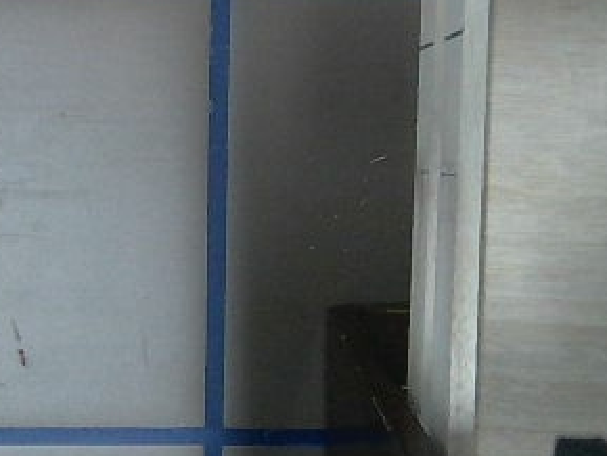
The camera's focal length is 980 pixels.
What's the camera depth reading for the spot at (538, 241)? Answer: 39 centimeters
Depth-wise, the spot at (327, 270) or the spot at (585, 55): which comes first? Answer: The spot at (585, 55)
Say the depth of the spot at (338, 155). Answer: 50 centimeters
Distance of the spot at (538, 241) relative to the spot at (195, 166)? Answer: 18 centimeters
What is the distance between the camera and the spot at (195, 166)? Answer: 49 centimeters
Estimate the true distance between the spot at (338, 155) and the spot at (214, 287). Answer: 9 centimeters
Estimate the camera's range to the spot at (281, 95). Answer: 49 centimeters
